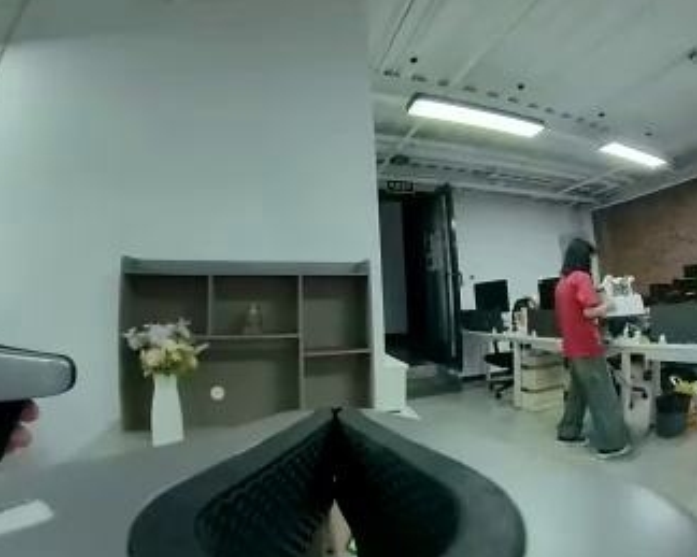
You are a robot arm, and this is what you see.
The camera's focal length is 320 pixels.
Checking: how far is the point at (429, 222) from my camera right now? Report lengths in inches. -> Roughly 168.8 in.
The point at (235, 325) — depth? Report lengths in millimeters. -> Roughly 1151 mm.
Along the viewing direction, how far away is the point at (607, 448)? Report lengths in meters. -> Roughly 1.800 m.
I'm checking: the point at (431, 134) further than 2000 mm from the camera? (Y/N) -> Y.
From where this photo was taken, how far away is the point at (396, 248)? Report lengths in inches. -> Roughly 177.2 in.
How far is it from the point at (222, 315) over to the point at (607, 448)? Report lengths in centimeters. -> Roughly 257.9 cm.
